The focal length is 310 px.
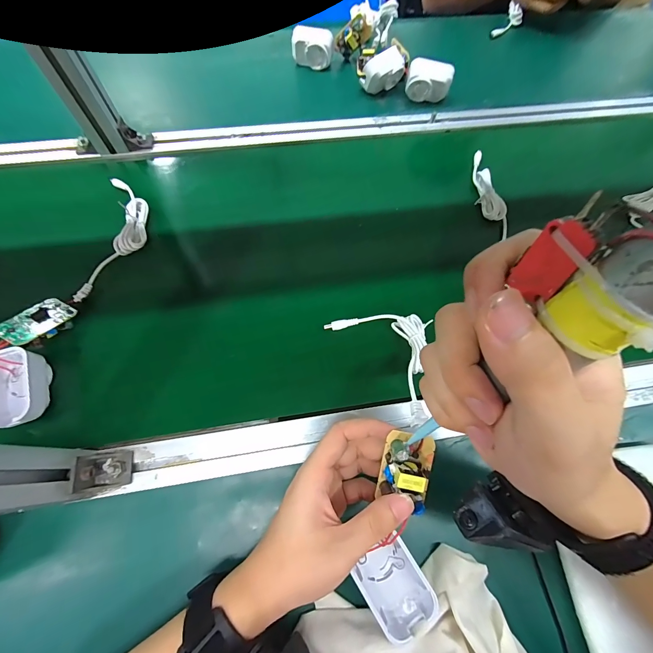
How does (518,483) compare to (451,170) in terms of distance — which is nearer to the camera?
(518,483)

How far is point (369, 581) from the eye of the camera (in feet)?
0.834

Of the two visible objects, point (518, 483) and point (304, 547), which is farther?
point (304, 547)

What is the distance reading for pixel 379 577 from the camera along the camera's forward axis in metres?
0.256

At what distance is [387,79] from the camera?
0.516m

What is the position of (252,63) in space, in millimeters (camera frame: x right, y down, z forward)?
(-145, -513, 608)

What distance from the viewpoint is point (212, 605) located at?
0.676 ft

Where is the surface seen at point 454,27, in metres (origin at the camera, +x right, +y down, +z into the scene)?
(0.289, -0.677, 0.707)

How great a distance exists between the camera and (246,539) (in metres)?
0.275

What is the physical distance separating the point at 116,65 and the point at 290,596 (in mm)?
794

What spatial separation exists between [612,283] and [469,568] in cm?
25.4

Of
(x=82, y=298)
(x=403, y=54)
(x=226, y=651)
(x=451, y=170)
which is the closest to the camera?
(x=226, y=651)

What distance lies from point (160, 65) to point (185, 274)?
476mm

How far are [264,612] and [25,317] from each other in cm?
34.8

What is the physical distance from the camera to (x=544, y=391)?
4.01 inches

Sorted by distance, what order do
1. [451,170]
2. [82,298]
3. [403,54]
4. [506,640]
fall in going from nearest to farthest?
1. [506,640]
2. [82,298]
3. [403,54]
4. [451,170]

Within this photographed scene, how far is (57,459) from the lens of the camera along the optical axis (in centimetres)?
24.4

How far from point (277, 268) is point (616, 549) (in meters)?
0.393

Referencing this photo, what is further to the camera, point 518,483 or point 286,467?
point 286,467

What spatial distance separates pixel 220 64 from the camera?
60.2cm

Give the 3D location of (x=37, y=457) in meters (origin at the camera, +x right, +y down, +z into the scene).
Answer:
(-0.212, 0.096, 0.229)

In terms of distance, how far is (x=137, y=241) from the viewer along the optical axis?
0.384 metres
